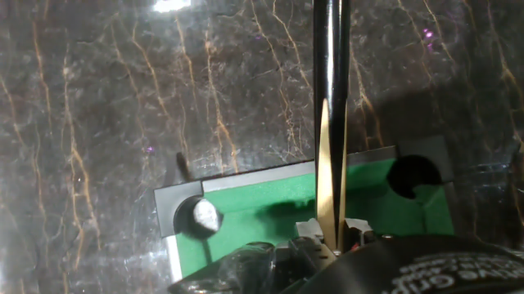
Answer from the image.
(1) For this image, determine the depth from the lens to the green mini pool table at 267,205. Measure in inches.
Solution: The depth is 11.6 inches.
